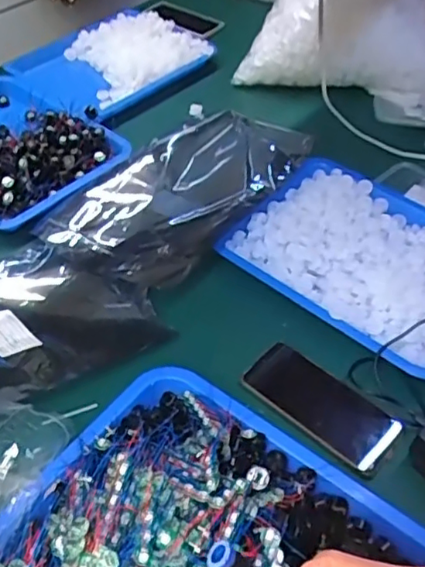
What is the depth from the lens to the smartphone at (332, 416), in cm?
62.8
